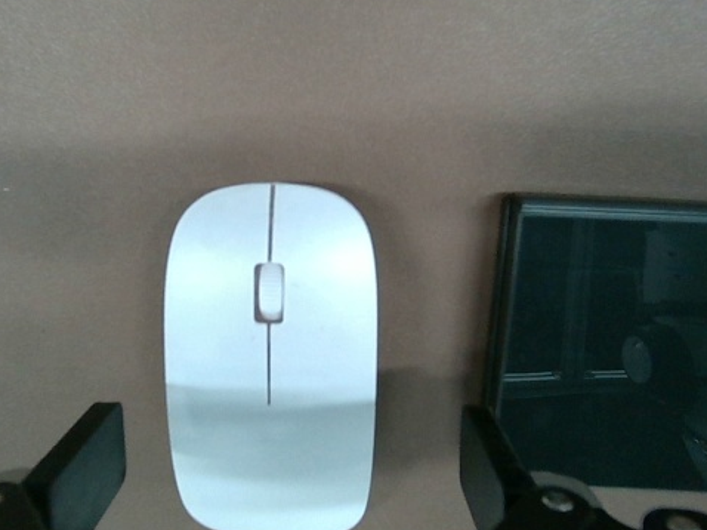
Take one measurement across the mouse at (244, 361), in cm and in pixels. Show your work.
True span ≈ 5.6 cm
Endpoints: (164, 361), (376, 361)
Span in pixels = 376 − 164 = 212 px
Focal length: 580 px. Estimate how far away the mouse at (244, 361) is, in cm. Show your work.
Depth = focal length × true span / span in pixels = 580 × 5.6 / 212 = 15.3 cm
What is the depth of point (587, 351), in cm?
15.7
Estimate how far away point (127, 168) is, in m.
0.163
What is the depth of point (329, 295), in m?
0.145
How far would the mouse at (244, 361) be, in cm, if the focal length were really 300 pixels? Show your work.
Depth = focal length × true span / span in pixels = 300 × 5.6 / 212 = 7.9 cm
